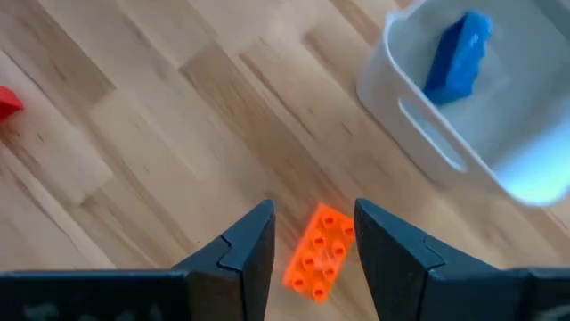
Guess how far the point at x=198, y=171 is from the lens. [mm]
226 millimeters.
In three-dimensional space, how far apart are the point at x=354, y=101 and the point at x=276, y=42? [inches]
Best guess: 3.2 inches.
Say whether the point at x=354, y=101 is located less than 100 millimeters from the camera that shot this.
No.
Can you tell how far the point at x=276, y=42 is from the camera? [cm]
About 23.9 centimeters.
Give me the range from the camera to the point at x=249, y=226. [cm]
8.1 centimeters, roughly.
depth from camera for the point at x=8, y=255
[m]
Maybe 0.209 meters.
